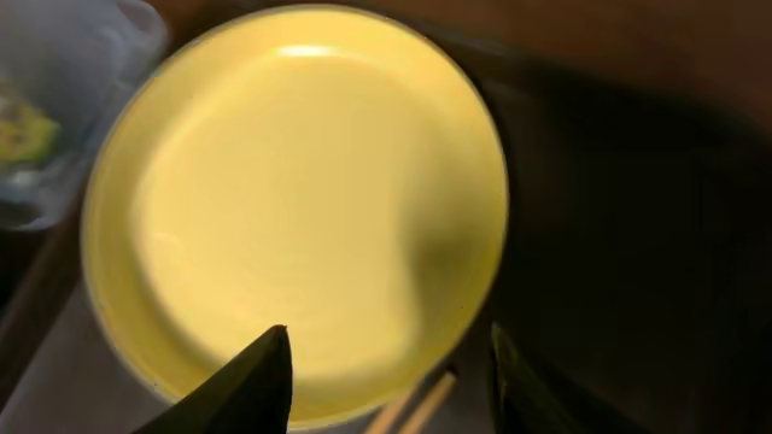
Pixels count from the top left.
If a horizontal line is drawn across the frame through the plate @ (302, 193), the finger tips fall below it.
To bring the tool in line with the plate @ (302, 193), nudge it left.
